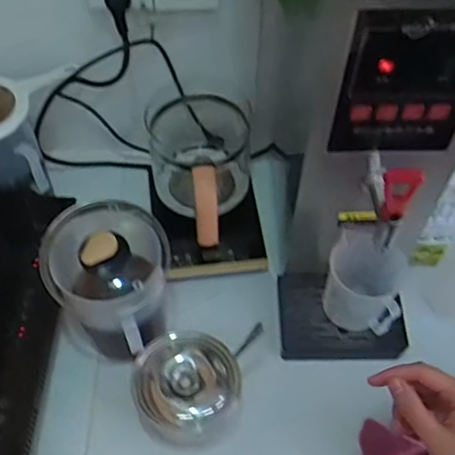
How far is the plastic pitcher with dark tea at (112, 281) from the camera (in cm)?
77.2
